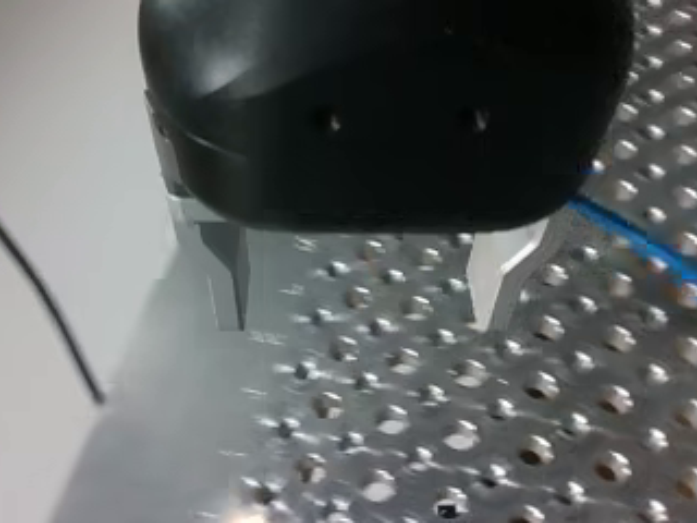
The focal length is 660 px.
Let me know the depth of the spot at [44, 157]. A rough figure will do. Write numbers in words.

Twenty-nine centimetres

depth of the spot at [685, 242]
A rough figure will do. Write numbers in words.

Twenty-two centimetres

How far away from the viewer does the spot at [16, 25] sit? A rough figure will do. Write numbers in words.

Thirty-six centimetres

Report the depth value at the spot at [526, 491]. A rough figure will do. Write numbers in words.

Eighteen centimetres

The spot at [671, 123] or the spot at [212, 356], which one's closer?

The spot at [212, 356]

